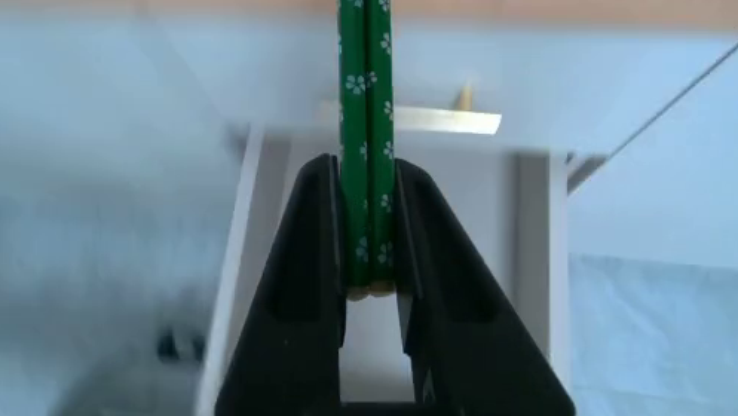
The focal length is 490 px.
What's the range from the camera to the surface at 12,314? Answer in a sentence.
Along the camera's viewing axis, the surface at 12,314 is 105.6 cm out.
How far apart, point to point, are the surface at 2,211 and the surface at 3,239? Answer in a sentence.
The vector from the surface at 2,211 to the surface at 3,239 has a length of 6.9 cm.
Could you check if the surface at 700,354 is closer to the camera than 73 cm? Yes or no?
no
